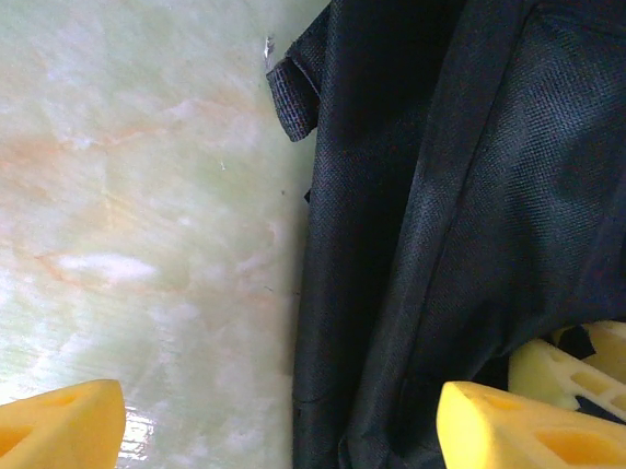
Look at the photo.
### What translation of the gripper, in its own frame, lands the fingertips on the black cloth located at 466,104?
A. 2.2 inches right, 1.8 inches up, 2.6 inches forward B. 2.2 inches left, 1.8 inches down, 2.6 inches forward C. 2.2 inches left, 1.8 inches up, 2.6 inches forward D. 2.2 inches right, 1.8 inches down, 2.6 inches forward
A

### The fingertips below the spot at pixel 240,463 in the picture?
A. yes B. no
B

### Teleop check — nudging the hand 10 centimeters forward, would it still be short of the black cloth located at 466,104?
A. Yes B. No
B

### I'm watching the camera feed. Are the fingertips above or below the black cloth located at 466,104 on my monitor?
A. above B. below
B

